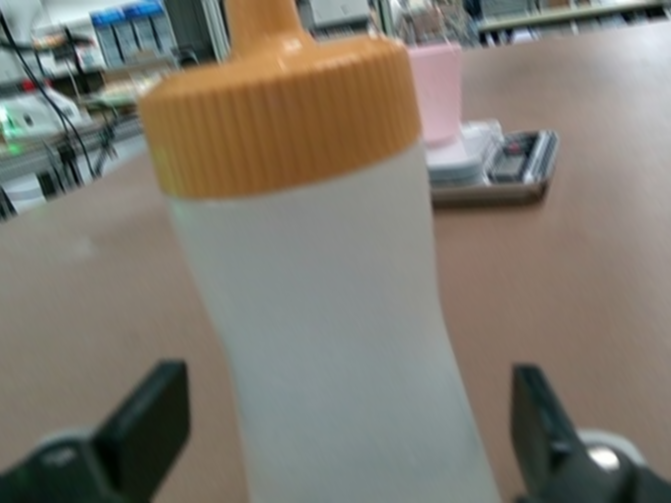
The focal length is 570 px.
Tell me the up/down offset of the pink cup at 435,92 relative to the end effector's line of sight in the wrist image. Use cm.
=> Up: 8.7 cm.
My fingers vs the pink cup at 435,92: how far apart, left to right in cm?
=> Right: 5.1 cm.
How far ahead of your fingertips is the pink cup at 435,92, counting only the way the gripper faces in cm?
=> 34.2 cm.
